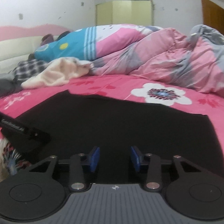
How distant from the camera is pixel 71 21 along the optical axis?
1464mm

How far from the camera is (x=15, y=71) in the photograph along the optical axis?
60.2 cm

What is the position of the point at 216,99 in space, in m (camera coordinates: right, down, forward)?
(0.470, -0.066, 0.437)

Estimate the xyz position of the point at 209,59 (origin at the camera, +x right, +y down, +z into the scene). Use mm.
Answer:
(491, -277, 477)

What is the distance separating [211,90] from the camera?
1.566 ft

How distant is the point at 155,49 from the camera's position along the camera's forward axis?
678 mm

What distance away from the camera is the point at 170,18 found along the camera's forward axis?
180.5 centimetres

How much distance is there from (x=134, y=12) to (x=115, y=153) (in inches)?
93.32

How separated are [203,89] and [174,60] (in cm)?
20.3

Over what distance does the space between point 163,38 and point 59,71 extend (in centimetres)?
64.7

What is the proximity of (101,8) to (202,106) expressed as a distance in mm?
2449

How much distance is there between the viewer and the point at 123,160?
0.160 meters

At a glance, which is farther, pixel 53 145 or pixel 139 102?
pixel 139 102

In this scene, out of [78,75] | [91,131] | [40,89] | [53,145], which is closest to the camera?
[53,145]

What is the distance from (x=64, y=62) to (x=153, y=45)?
52.3cm

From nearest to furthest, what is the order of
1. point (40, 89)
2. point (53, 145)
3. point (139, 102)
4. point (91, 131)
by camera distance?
point (53, 145) → point (91, 131) → point (139, 102) → point (40, 89)

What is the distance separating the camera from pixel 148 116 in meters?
0.278

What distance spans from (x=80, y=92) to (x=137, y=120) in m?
0.289

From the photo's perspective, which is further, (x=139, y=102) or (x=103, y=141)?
(x=139, y=102)

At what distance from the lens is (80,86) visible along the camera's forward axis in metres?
0.574

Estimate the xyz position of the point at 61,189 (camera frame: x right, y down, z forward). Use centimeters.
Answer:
(-2.5, 3.7, 5.1)

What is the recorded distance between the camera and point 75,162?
0.260 ft

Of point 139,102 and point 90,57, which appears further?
point 90,57
